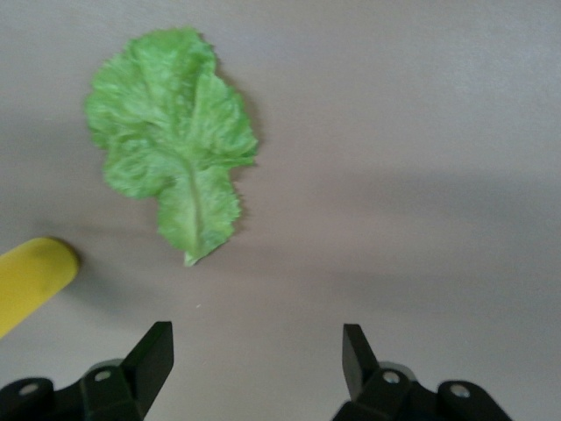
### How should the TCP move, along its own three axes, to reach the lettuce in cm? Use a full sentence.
The three-part move needed to put the fingertips on the lettuce is 6.9cm to the left, 11.2cm up and 9.3cm forward.

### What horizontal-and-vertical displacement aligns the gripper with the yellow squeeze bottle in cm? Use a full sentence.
The sideways and vertical offset from the gripper's axis to the yellow squeeze bottle is 17.3cm to the left and 0.7cm up.

